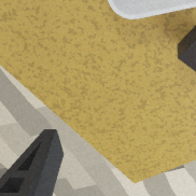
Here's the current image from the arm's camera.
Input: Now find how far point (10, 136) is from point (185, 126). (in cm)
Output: 31.5cm
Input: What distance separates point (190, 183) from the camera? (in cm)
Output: 61.5cm
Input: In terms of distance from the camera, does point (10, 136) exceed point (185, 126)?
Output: yep
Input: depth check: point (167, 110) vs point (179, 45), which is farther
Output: point (167, 110)
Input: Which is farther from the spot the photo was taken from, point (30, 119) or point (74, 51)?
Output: point (30, 119)
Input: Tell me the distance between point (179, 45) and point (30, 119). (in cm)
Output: 28.9cm
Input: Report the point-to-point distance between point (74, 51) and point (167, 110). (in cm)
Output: 17.2cm
